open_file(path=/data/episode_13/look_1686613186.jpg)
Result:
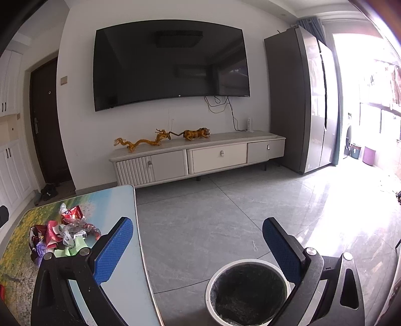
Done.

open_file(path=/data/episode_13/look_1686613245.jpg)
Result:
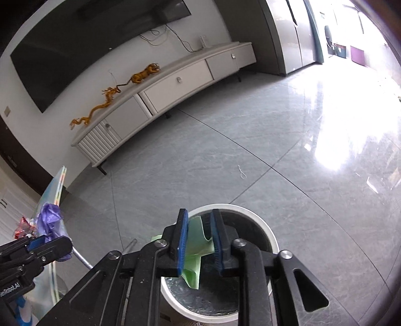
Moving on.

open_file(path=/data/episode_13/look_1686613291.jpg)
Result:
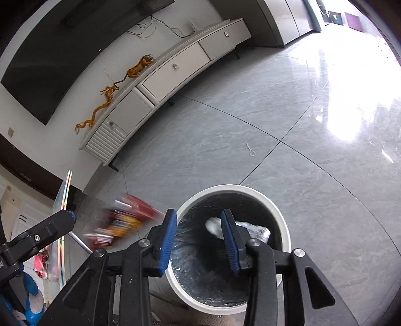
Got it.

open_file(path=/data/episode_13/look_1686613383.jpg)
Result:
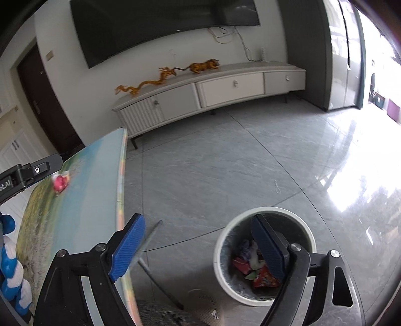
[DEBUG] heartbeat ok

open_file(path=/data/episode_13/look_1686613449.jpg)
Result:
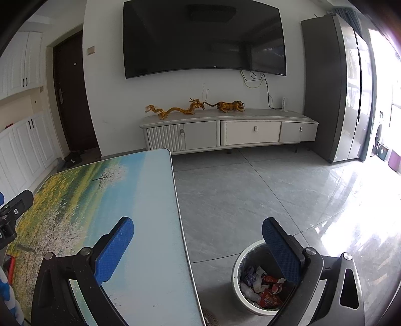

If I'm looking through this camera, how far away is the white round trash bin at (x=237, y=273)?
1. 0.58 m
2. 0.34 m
2. 0.34 m
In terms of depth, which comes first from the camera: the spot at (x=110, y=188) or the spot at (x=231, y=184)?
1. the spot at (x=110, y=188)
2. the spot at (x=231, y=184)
1. the spot at (x=110, y=188)
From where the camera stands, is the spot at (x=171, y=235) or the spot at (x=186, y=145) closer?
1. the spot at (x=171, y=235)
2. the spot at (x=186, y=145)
1. the spot at (x=171, y=235)
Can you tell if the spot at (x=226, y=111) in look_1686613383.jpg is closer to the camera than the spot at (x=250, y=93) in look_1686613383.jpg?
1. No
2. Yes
1. No
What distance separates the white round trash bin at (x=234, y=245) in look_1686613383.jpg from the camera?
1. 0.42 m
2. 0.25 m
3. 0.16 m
1. 0.42 m
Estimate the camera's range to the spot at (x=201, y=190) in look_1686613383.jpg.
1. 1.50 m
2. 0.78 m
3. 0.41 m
2. 0.78 m
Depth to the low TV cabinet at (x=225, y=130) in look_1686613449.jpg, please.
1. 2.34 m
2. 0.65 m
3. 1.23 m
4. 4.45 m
3. 1.23 m
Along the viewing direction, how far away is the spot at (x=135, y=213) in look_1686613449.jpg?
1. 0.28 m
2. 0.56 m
1. 0.28 m
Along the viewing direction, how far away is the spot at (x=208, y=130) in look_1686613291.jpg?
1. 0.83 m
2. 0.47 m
1. 0.83 m
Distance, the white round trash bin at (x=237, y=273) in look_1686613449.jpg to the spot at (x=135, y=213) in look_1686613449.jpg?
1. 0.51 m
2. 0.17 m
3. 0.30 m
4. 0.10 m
3. 0.30 m
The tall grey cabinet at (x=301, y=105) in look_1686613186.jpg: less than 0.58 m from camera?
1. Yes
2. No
2. No
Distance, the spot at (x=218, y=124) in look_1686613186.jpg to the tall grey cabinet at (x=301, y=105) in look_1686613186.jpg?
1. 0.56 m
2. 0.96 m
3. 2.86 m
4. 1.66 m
2. 0.96 m
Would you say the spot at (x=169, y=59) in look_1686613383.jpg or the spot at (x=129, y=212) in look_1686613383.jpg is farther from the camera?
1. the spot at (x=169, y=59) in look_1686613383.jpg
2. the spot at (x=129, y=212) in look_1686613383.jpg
1. the spot at (x=169, y=59) in look_1686613383.jpg
